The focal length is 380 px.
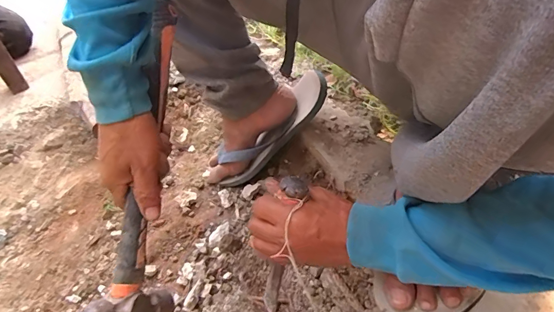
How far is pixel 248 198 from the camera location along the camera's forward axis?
25.45 inches

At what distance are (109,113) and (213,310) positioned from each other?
0.311 m

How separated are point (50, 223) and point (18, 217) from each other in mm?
68

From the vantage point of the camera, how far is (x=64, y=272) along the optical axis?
2.038 ft

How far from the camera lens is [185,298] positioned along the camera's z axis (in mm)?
536

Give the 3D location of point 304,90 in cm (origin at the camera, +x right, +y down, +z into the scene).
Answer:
(4.5, -10.4, 60.9)

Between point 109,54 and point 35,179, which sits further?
point 35,179

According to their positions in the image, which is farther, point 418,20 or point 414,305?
point 414,305

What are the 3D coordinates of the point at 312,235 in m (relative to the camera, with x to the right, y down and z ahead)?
(0.034, 0.075, 0.358)

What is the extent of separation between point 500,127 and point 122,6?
1.045 ft

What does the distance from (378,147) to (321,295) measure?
23.0 cm

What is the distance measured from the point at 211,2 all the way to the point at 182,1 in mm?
37

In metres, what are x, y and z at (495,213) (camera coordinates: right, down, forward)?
(0.174, 0.046, 0.299)

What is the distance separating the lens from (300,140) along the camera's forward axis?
644mm

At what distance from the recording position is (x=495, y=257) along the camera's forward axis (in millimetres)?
296

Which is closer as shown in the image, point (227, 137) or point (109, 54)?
point (109, 54)

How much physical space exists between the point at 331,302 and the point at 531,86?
44.1 cm

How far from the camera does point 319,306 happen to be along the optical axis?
51.0 centimetres

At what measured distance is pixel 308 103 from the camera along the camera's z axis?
1.955 ft

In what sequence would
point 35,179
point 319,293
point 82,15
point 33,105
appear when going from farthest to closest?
point 33,105, point 35,179, point 319,293, point 82,15

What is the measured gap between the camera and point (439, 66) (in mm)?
199

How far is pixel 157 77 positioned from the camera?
41.9 centimetres

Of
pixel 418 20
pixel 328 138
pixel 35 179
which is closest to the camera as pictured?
pixel 418 20
